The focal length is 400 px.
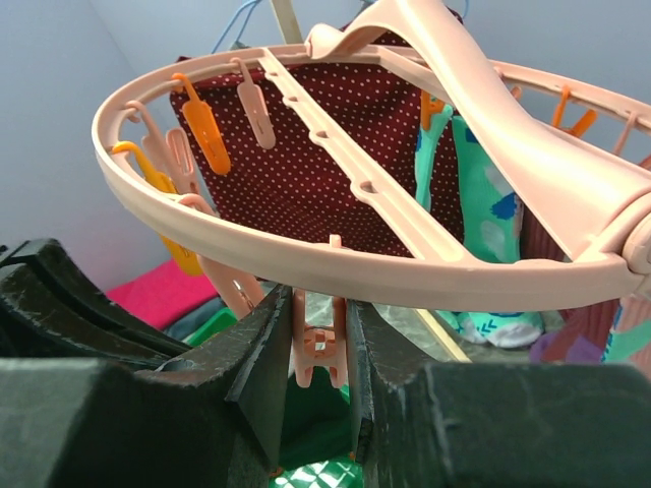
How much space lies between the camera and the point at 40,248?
0.19 meters

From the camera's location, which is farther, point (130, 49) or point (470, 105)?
point (130, 49)

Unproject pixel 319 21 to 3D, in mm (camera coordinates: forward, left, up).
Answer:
(623, 21, 348)

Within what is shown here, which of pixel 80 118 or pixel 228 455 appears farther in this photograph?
pixel 80 118

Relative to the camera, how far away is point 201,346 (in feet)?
0.29

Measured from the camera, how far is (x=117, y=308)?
21.6cm

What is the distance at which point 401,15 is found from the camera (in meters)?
0.19

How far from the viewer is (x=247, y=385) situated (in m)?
0.07

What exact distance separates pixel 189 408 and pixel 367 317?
0.06 metres

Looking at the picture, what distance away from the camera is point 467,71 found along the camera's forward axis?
0.17m

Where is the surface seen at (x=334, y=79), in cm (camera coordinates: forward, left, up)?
(50.7, -0.1, 20.8)

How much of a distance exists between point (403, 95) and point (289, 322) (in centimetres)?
43.9

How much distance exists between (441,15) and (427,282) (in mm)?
136

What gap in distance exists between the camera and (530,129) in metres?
0.15

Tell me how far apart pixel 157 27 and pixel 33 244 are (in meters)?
0.76

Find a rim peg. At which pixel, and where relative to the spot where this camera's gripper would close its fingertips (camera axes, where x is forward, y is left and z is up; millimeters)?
[319,350], offset (-5, 0, -20)

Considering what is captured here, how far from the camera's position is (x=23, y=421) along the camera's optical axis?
0.03 metres
